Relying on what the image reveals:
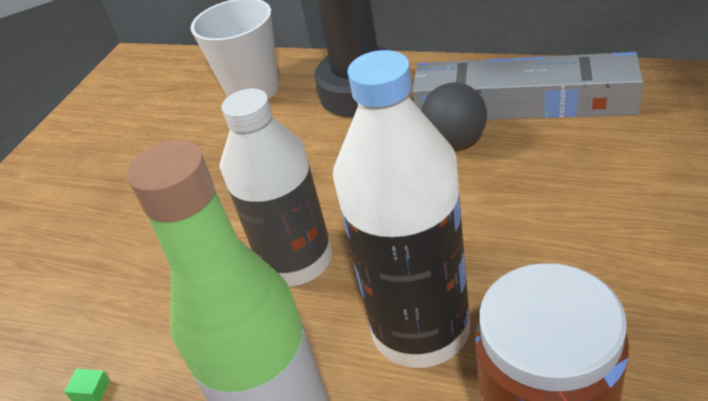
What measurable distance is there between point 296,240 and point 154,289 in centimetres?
13.4

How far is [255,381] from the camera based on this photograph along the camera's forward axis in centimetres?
32.3

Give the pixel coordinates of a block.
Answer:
(87, 385)

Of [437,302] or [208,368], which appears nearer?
[208,368]

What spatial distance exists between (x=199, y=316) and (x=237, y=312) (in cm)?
1.6

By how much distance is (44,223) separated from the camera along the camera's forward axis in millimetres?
627

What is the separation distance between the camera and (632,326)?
1.476ft

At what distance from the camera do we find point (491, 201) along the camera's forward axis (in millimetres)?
554

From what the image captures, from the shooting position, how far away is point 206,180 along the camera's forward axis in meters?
0.273

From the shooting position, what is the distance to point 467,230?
1.758 ft

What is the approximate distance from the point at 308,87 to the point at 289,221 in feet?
0.897

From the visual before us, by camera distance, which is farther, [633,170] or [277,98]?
[277,98]

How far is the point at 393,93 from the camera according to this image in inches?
13.08

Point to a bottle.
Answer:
[273,190]

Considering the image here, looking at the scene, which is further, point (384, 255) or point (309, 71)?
point (309, 71)

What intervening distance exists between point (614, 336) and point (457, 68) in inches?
14.66

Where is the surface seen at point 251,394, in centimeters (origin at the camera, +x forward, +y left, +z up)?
(32.9, 4.9, -9.2)

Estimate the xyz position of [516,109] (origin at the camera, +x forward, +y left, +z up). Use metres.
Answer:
(0.617, -0.145, 0.081)

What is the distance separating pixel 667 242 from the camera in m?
0.495
